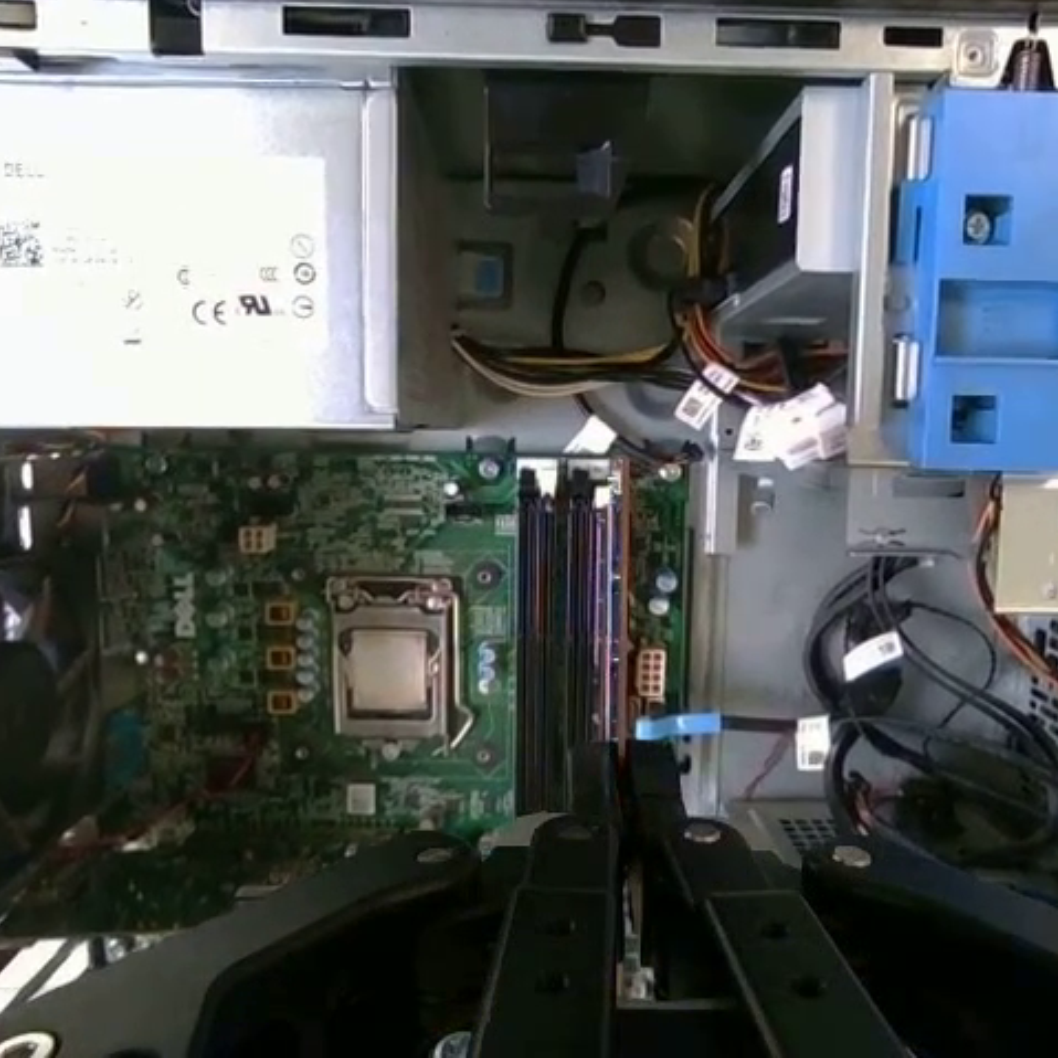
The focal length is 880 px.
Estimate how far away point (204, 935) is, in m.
0.09
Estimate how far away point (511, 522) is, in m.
0.35
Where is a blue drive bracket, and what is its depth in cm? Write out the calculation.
Position in the image: (999, 277)
Edges: (983, 471), (1012, 90)
Apparent size = √((1012 − 983)² + (471 − 90)²) = 382 px
Real size ≈ 8.2 cm
Depth = focal length × real size / apparent size = 880 × 8.2 / 382 = 18.9 cm
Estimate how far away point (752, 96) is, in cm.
21.0
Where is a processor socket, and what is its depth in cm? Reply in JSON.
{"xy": [392, 672], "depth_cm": 35.2}
